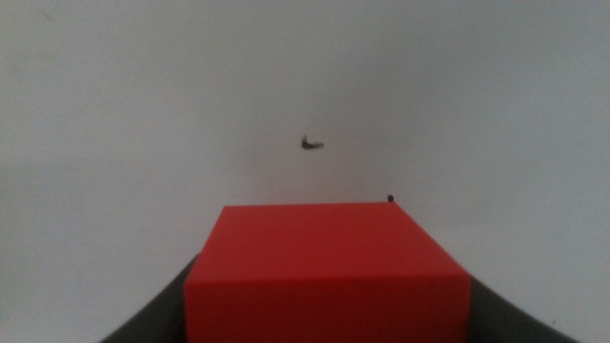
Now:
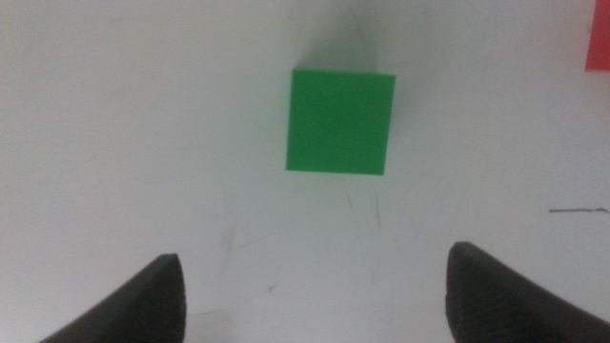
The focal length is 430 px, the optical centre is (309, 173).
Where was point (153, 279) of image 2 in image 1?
on the gripper
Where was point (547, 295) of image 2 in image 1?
on the gripper
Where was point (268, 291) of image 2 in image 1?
out of view
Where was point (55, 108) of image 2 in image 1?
out of view
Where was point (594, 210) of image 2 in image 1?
out of view
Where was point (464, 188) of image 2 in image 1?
out of view
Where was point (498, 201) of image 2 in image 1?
out of view
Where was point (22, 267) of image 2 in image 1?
out of view
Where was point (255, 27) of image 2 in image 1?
out of view
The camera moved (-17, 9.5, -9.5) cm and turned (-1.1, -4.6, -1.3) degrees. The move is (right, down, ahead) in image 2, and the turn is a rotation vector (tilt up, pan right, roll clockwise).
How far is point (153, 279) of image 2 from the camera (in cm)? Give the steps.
In image 1: it moves with the camera, so can't triangulate
Depth ~ 9.9 cm
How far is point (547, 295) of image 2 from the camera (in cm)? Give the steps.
In image 1: it moves with the camera, so can't triangulate
Depth ~ 8.7 cm
